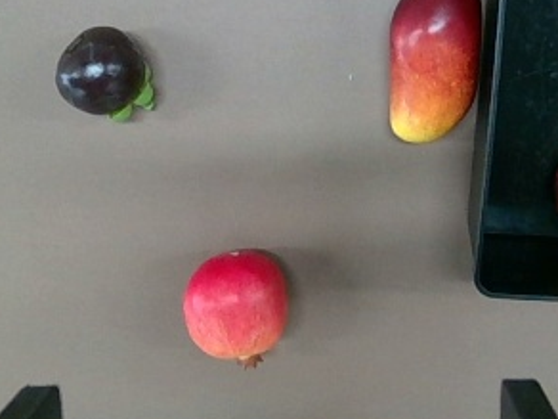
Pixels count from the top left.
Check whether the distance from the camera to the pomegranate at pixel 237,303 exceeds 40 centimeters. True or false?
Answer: true
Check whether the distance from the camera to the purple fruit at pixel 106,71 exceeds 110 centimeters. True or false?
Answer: false
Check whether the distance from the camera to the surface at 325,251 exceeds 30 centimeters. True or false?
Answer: true
